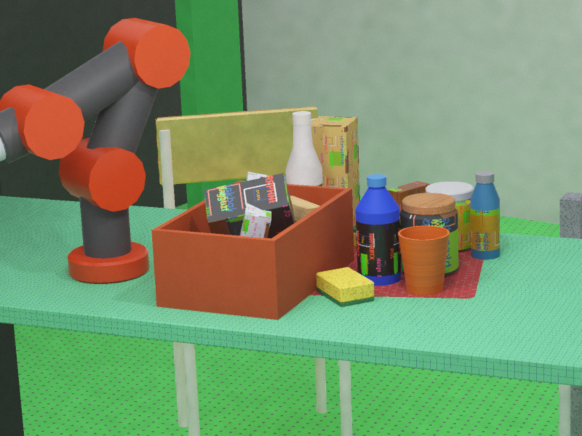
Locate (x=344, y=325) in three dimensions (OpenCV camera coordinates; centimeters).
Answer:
(7.6, 15.3, 226.7)

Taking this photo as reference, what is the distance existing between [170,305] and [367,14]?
4048mm

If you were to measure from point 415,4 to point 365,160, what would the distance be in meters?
0.695

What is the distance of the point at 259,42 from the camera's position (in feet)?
21.754

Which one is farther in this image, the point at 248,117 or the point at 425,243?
the point at 248,117

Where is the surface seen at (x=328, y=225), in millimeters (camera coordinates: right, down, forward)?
(58, 12, 2449)

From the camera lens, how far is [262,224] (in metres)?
2.337

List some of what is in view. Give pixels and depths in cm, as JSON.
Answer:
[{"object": "bottle", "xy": [484, 218], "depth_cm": 251.6}, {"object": "sponge", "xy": [345, 287], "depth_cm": 233.7}]

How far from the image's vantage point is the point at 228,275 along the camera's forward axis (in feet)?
7.587

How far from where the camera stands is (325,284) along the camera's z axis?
238.0cm

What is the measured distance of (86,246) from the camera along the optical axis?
252.0 cm

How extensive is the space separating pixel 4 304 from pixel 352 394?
2153mm

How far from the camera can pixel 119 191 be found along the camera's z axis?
2.474 meters

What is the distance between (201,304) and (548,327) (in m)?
0.509

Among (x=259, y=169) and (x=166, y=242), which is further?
(x=259, y=169)

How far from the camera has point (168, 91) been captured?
6.324m

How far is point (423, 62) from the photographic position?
243.16 inches

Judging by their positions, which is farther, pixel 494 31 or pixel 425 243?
pixel 494 31
